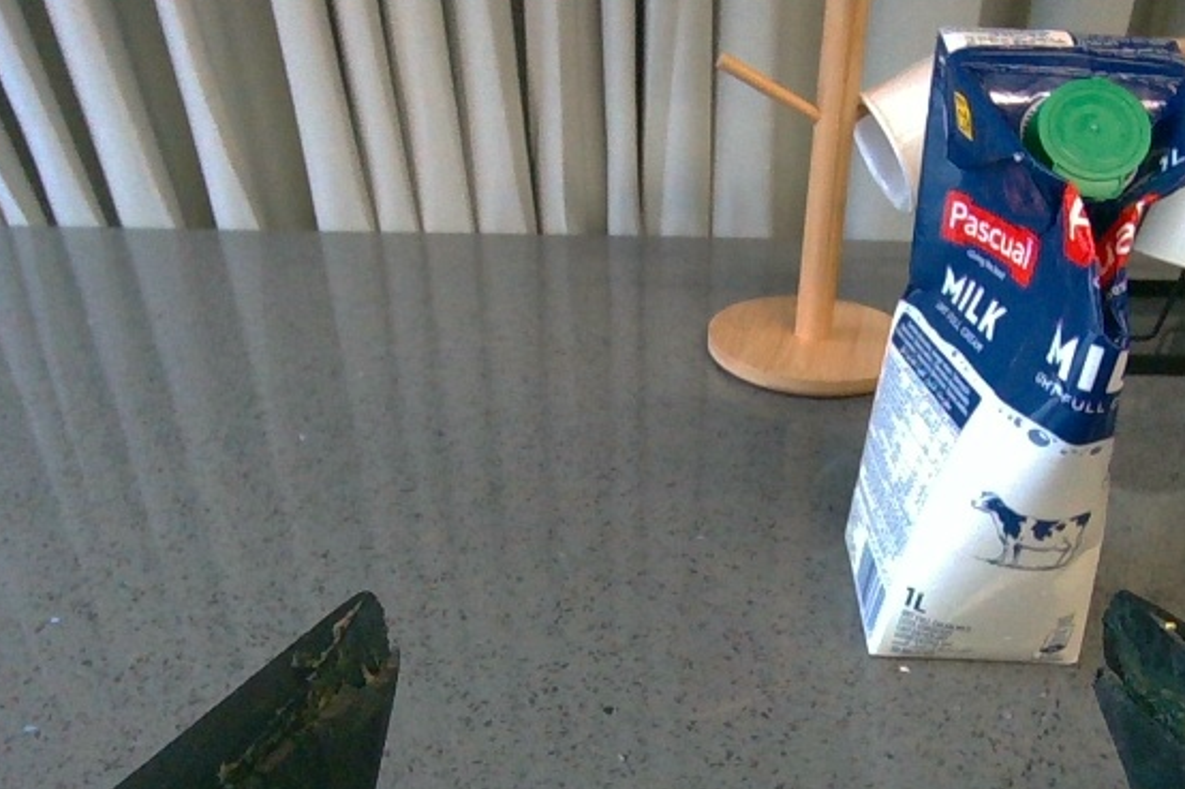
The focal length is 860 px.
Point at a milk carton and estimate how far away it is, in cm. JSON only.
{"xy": [1008, 349], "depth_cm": 24.3}
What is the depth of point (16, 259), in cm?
64.5
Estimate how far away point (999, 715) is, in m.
0.283
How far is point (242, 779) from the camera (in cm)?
6.9
